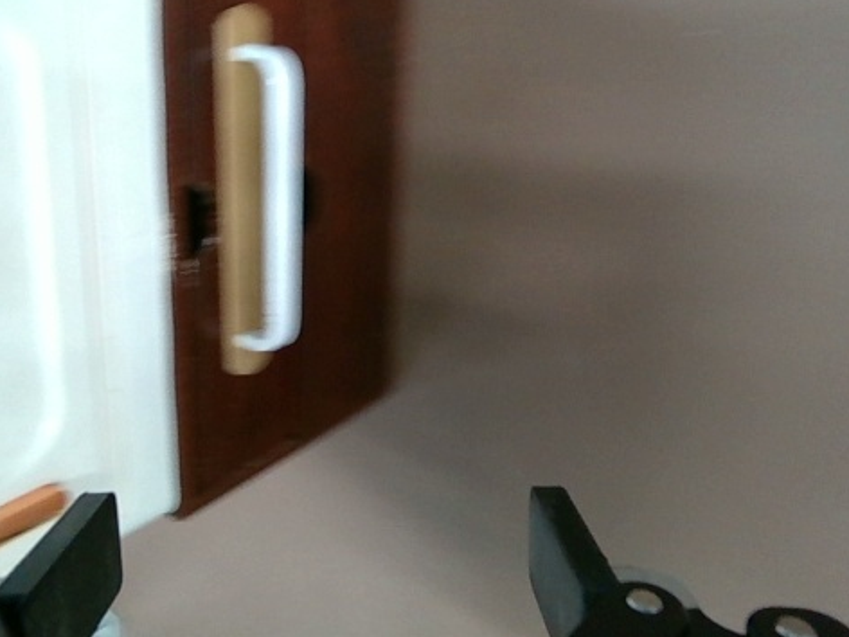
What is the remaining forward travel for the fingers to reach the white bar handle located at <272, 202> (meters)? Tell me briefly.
0.215 m.

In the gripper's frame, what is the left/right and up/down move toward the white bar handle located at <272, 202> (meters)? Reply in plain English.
0.039 m to the left and 0.039 m up in the gripper frame.

